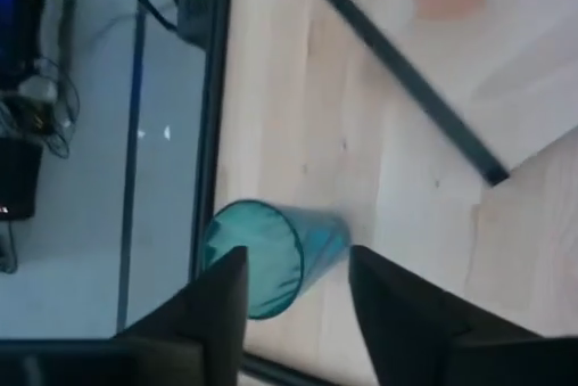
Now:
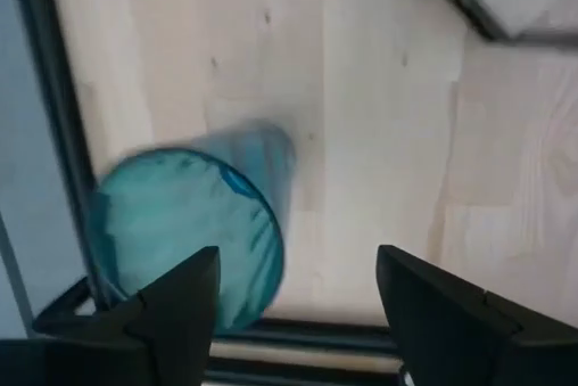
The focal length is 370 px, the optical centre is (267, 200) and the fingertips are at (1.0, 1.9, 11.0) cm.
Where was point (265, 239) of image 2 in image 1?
[292, 286]
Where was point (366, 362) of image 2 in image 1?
out of view
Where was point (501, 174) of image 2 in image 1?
[517, 285]
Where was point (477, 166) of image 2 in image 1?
[495, 274]
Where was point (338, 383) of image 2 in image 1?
out of view
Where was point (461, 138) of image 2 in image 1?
[481, 248]
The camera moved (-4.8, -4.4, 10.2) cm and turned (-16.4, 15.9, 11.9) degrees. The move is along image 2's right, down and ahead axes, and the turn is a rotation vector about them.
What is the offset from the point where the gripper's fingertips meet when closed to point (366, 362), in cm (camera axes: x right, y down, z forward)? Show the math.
In image 1: out of view, so can't triangulate
Estimated depth ~ 32.2 cm
Right of the camera ~ 8.8 cm
Down from the camera ~ 14.2 cm
From the fingertips = (right, down, depth) - fingertips = (8.8, 14.2, 32.2) - (1.0, 1.9, 11.0) = (7.8, 12.3, 21.2) cm
Would the fingertips close on that exact spot? no
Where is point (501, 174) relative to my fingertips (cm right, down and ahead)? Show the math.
In image 1: (517, 285)
Lens distortion: small
With the camera's turn undone = (517, 285) rotated by (16.4, -15.9, -11.9) degrees = (387, 138)
Disparity in x = 387 - 501 = -114 px
Pixels from centre = 387 - 267 = 120 px
Depth = (focal length * move right - pixels from centre * move ahead) / disparity = (370 * (-4.8) - 120 * 10.2) / (-114) = (-1776 - 1224) / (-114) = -3000 / (-114) = 26.3 cm
Right of the camera ~ 16.8 cm
Down from the camera ~ -1.9 cm
From the fingertips = (right, down, depth) - fingertips = (16.8, -1.9, 26.3) - (1.0, 1.9, 11.0) = (15.8, -3.8, 15.3) cm
Would the fingertips close on that exact spot? no
